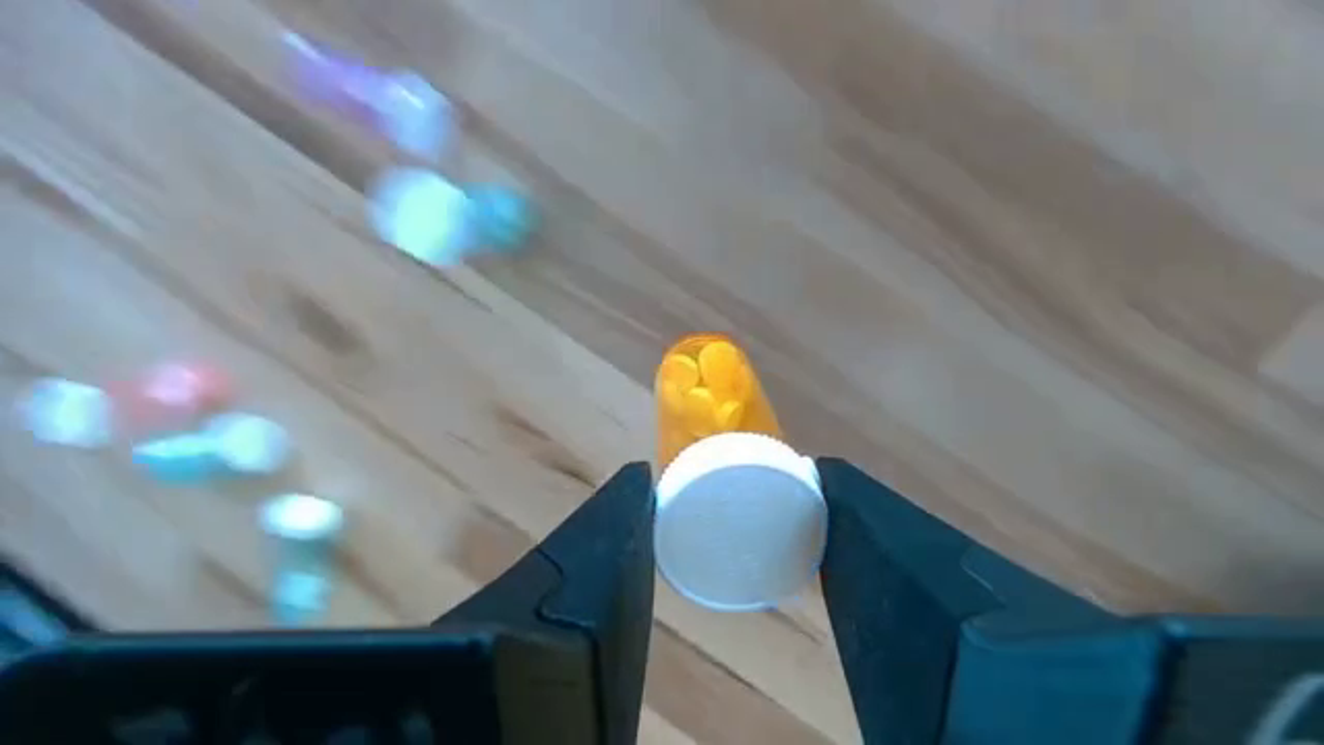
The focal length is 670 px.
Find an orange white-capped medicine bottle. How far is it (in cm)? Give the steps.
Location: (741, 508)
Edge pixels: (661, 471), (816, 473)
Size in pixels = sqrt((816 - 661)^2 + (473 - 471)^2) = 155 px
Actual size: about 2.2 cm
Distance = focal length * actual size / size in pixels = 670 * 2.2 / 155 = 9.5 cm
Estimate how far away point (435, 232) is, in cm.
30.2
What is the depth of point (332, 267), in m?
0.318
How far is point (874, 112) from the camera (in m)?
0.251
